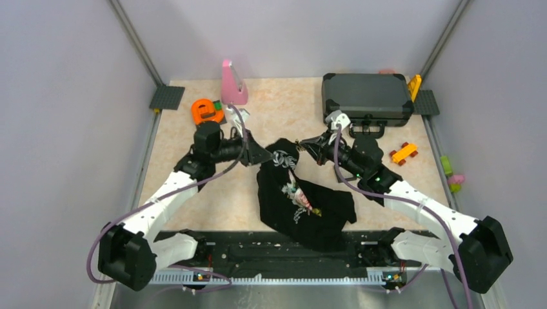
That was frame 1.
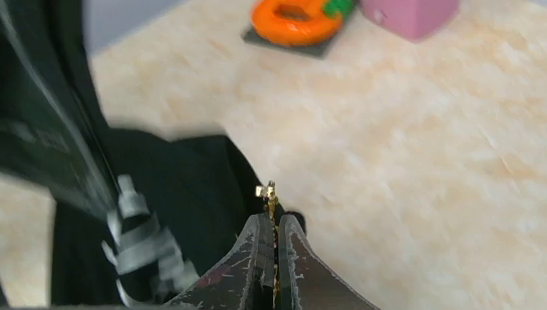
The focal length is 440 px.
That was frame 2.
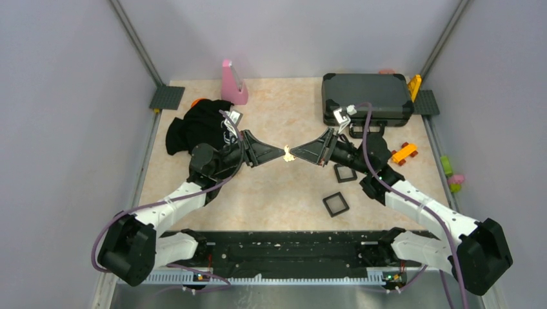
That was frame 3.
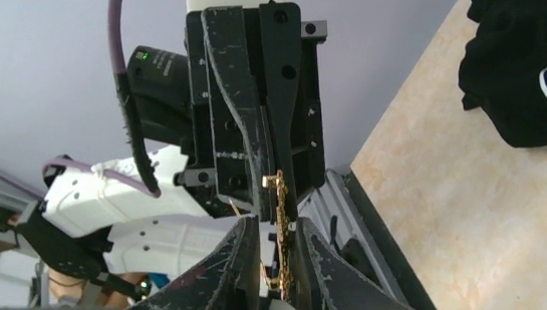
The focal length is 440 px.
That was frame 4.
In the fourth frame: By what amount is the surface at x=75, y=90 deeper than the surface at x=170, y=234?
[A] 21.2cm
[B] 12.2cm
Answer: [A] 21.2cm
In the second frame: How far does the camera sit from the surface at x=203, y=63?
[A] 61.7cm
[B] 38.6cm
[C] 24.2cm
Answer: [A] 61.7cm
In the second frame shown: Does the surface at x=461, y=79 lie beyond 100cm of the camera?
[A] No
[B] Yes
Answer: [A] No
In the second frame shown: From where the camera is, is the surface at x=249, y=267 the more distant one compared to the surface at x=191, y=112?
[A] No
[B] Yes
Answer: [A] No
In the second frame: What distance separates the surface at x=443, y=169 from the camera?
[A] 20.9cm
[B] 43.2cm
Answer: [B] 43.2cm
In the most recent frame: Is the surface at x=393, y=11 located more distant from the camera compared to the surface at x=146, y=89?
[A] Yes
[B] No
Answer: [A] Yes
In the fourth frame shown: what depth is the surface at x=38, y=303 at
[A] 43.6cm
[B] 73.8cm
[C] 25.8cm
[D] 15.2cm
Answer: [B] 73.8cm
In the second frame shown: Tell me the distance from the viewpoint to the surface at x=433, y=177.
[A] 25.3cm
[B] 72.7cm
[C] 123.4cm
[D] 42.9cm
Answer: [D] 42.9cm
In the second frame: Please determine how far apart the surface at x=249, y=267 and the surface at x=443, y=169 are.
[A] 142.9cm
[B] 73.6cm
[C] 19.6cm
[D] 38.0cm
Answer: [D] 38.0cm
